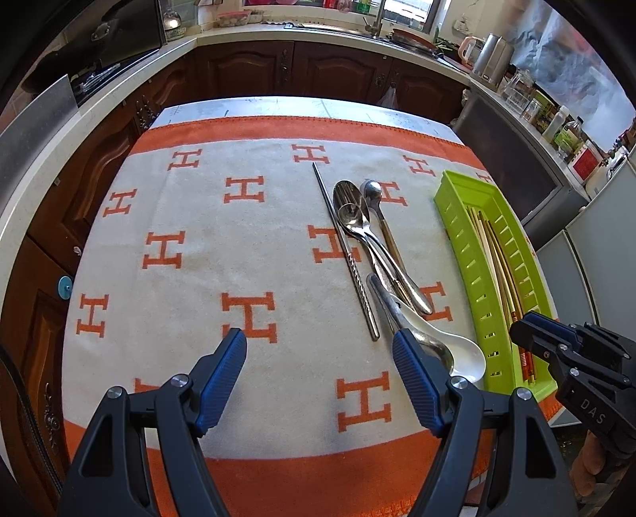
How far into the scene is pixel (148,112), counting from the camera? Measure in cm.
40.2 centimeters
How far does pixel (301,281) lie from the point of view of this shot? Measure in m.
0.219 meters
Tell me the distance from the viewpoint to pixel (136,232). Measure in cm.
21.6 centimeters
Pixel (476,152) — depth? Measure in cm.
72.9 centimeters
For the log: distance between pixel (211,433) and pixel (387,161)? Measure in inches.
15.3 inches
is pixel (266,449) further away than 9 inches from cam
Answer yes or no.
No
